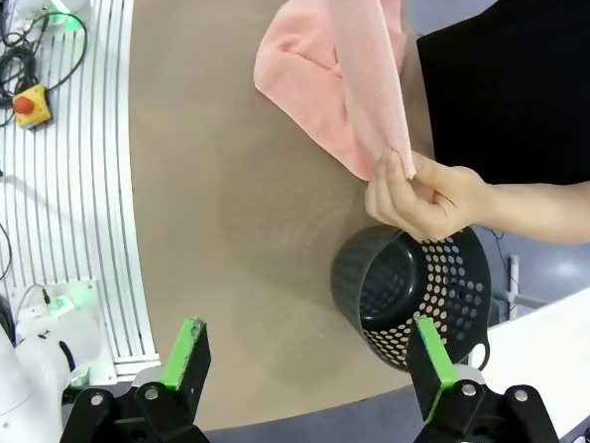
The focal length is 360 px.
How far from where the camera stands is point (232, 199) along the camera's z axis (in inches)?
24.58

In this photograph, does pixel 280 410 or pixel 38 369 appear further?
pixel 280 410

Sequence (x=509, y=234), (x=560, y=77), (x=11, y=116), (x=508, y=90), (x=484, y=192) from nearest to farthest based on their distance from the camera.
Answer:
(x=484, y=192), (x=560, y=77), (x=508, y=90), (x=11, y=116), (x=509, y=234)

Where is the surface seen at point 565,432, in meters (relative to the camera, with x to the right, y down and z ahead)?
(1.021, 0.783, 0.894)

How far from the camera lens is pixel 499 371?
0.788m

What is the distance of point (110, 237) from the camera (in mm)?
702

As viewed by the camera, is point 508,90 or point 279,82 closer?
point 508,90

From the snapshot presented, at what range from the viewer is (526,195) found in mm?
376

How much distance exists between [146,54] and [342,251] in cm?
52.1

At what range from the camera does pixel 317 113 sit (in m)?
0.661

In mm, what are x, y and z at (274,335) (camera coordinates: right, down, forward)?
(-39, 210, 643)

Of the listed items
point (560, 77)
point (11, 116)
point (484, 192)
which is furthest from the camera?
point (11, 116)

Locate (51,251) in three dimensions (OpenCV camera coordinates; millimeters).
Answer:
(-542, 63, 668)

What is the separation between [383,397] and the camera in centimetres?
169.7

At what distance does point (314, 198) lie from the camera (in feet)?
2.165

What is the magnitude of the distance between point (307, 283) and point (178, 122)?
1.230ft

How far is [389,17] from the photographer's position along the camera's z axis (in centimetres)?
69.9

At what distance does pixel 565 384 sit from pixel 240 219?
117.1cm

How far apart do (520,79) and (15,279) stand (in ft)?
3.575

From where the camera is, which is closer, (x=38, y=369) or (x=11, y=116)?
(x=38, y=369)

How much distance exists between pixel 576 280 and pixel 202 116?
9.215ft

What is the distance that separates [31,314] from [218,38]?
2.296 feet

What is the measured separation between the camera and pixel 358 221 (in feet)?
2.235
